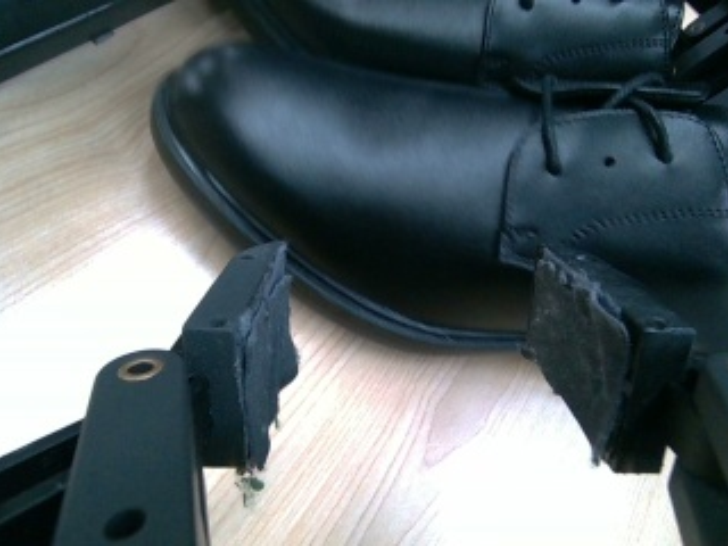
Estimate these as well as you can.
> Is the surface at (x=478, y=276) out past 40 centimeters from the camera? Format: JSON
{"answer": false}
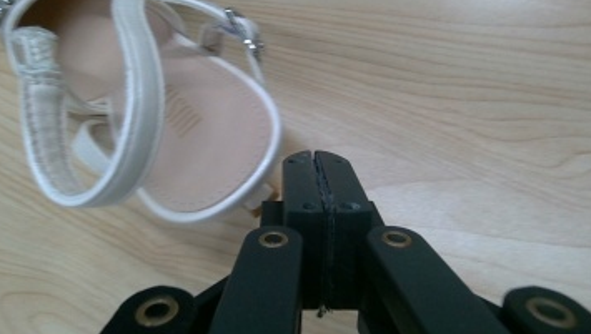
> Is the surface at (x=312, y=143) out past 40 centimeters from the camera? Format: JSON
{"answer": false}
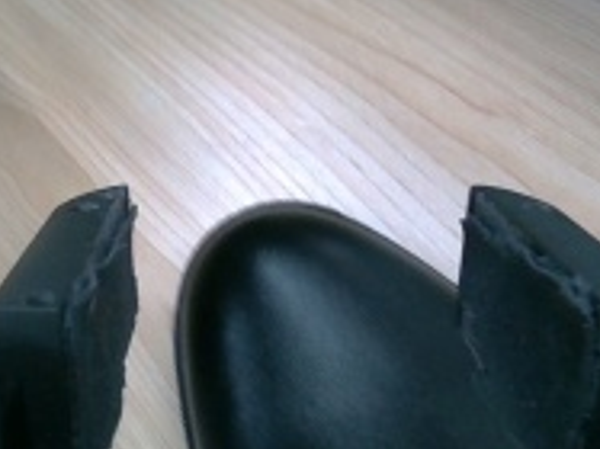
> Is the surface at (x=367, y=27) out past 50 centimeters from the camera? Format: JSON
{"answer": false}
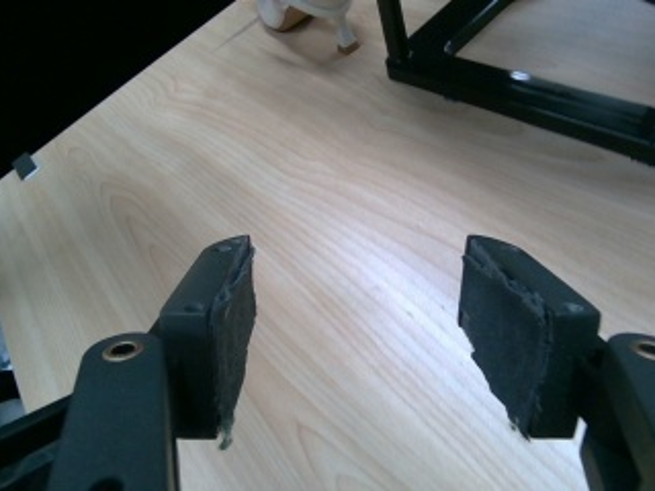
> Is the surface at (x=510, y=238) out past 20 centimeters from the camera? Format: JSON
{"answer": true}
